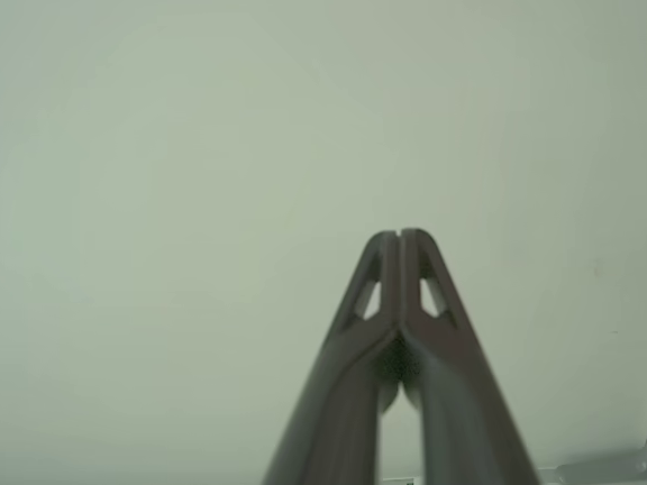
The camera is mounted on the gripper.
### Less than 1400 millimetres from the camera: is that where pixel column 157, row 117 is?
Yes

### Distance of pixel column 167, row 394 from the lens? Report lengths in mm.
Seen from the camera, pixel column 167, row 394 lies at a depth of 869 millimetres.

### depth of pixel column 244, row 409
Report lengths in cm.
Pixel column 244, row 409 has a depth from the camera of 87.9 centimetres.

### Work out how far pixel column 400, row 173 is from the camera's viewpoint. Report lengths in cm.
The distance between the lens and pixel column 400, row 173 is 65.9 centimetres.

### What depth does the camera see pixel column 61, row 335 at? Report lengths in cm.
Pixel column 61, row 335 has a depth from the camera of 81.7 centimetres.

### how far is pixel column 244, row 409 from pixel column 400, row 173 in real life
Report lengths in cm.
As the crow flies, pixel column 400, row 173 to pixel column 244, row 409 is 45.2 centimetres.

